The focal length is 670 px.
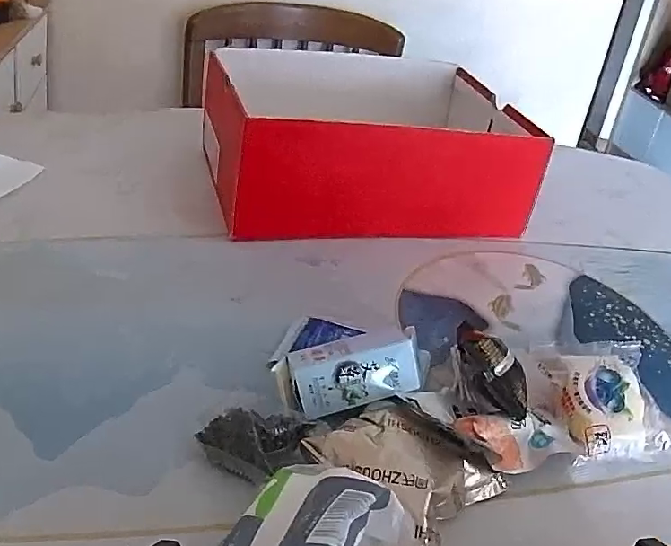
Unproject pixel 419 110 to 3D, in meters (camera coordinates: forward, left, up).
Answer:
(0.752, -0.092, 0.187)

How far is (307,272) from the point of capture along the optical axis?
1.718 feet

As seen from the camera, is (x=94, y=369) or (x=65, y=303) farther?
(x=65, y=303)

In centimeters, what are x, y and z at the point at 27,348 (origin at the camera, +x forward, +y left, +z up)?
(40.7, 20.3, -4.3)

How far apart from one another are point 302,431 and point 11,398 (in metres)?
0.180

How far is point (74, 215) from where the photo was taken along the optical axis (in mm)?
555

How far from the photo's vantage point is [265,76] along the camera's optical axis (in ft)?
2.232

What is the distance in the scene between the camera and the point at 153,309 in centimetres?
45.8

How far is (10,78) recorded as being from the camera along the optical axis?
963 millimetres

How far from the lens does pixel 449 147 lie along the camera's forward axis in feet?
1.795

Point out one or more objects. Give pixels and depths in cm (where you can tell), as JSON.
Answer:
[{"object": "silver foil packet", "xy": [400, 475]}, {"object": "yellow bun", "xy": [602, 399], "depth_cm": 39.1}, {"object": "black packet", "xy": [490, 372], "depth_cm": 37.7}, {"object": "open red box", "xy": [373, 174], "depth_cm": 54.4}, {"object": "small milk carton", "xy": [351, 376], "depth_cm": 37.5}]

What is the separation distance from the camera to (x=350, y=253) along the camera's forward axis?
558 millimetres

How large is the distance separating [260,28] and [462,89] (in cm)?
73.1

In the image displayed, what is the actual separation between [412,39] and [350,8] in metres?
0.162

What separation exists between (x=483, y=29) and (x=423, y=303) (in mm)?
1148

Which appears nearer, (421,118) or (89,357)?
(89,357)

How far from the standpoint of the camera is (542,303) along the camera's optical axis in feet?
1.767
